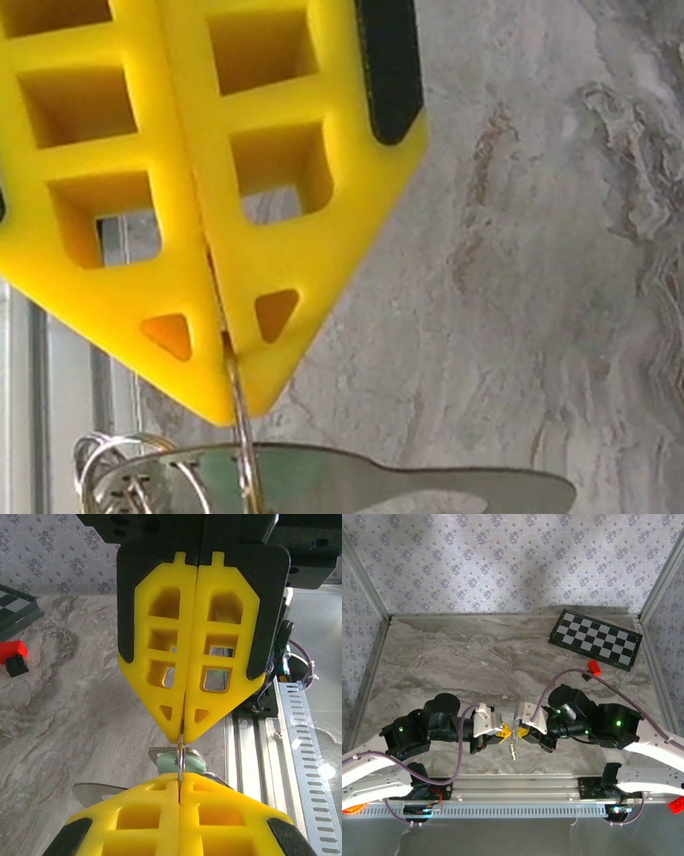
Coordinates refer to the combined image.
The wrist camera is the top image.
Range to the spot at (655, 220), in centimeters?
Roughly 44.2 centimeters.
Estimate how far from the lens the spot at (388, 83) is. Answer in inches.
Approximately 3.4 inches.
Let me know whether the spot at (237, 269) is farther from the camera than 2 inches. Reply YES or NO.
YES
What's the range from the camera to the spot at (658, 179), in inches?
Looks like 17.9 inches.
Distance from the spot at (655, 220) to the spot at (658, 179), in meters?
I get 0.027 meters.
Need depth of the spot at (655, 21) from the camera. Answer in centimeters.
It's roughly 51.1 centimeters from the lens.
